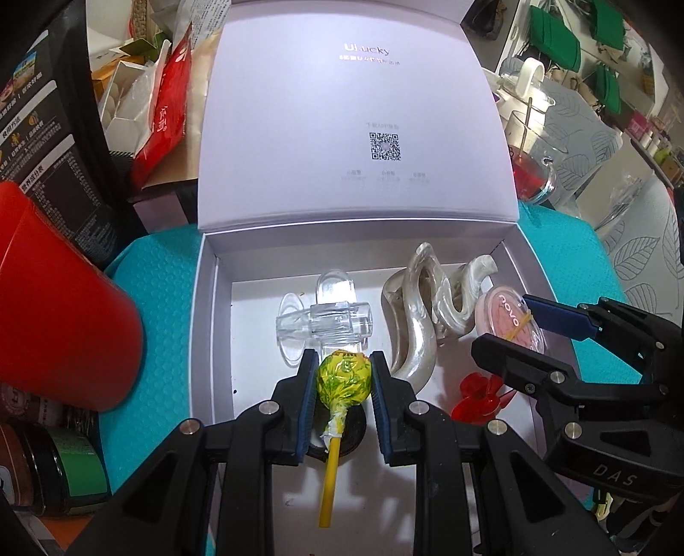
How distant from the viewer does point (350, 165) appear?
0.138m

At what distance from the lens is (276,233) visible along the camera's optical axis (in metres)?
0.142

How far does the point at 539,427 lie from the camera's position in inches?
5.43

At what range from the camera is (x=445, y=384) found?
0.520 ft

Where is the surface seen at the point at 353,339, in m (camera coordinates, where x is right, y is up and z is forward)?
(0.008, -0.032, 0.165)

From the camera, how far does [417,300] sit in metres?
0.146

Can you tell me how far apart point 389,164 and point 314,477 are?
19.1 cm

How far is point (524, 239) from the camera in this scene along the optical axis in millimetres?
159

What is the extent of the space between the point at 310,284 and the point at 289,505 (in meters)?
0.148

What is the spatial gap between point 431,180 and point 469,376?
0.419 feet

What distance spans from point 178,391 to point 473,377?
193 millimetres

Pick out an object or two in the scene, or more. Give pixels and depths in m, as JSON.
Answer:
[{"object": "lollipop", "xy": [342, 379], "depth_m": 0.101}, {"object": "white box", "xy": [210, 325], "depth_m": 0.128}]

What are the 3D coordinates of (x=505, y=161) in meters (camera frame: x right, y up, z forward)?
(0.128, 0.100, 0.156)

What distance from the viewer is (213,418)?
4.20 inches

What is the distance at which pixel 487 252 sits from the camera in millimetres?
195

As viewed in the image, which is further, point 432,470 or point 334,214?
point 334,214

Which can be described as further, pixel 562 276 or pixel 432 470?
pixel 562 276

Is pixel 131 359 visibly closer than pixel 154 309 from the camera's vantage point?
Yes
